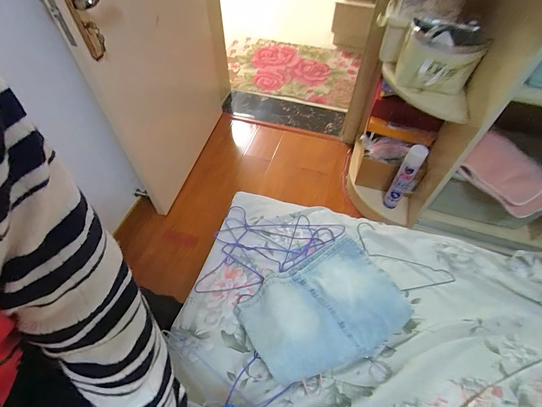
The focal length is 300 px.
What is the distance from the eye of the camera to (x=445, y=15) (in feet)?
3.35

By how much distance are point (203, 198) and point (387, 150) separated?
1.02 m

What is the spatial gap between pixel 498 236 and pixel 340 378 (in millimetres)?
1180

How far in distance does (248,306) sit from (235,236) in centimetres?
22.4

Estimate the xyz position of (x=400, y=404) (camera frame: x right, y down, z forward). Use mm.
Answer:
(266, 412, 607)

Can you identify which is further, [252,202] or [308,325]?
[252,202]

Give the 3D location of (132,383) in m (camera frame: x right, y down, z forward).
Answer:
(-0.136, 0.176, 0.290)

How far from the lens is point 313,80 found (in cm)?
223.3

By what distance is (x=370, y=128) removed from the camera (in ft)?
4.32

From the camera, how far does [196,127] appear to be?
2.24 metres

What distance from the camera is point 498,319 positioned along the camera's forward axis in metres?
0.71

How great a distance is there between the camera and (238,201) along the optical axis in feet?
3.13

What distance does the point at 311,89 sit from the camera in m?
2.10

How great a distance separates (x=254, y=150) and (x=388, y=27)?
3.387 ft

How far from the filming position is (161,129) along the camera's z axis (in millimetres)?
2172

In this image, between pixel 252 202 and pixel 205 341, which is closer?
pixel 205 341

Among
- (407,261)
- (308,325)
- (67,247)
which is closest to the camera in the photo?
(67,247)

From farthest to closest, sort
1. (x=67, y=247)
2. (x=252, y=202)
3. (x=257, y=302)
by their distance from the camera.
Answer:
(x=252, y=202)
(x=257, y=302)
(x=67, y=247)

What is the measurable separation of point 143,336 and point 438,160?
1.37 metres

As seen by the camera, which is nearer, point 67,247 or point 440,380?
point 67,247

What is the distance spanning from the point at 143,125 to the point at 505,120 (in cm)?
209.7

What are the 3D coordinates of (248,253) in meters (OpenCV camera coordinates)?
(-0.061, 0.139, 0.816)

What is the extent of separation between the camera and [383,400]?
0.61 metres
